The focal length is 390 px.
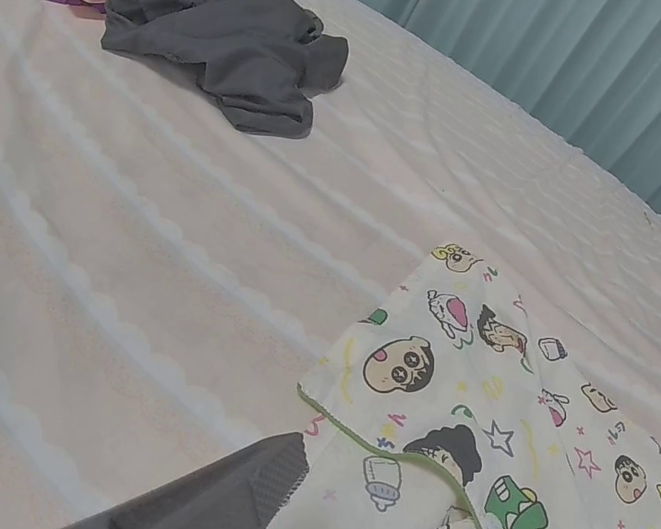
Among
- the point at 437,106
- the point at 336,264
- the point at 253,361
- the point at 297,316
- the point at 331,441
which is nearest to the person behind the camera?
the point at 331,441

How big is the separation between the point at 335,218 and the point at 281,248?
69 millimetres

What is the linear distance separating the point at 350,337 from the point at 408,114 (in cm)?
44.9

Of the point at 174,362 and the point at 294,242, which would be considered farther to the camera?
the point at 294,242

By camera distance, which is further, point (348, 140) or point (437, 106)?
point (437, 106)

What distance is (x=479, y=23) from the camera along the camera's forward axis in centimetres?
121.8

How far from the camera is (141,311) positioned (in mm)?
248

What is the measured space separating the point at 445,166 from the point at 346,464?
42.1 centimetres

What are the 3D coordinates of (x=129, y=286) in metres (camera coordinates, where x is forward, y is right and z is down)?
(0.257, -0.130, 0.014)

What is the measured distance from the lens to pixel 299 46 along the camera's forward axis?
46.2 cm

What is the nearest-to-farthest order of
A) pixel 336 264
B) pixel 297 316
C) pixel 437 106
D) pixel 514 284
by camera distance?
pixel 297 316 → pixel 336 264 → pixel 514 284 → pixel 437 106

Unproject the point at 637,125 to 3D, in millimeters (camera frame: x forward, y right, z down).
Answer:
(1066, 1068, -520)

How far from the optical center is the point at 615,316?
0.402m

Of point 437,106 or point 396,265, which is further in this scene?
point 437,106

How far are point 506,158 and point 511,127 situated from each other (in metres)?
0.229

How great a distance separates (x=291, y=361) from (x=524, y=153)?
2.259ft

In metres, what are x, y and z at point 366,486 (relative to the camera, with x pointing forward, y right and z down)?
(0.205, 0.012, 0.121)

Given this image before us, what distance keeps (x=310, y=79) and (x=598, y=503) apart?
560 mm

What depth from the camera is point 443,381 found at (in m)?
0.260

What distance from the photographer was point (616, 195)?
82.8cm

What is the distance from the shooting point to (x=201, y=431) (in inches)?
8.29

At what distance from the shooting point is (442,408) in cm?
24.3

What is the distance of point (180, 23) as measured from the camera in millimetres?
402
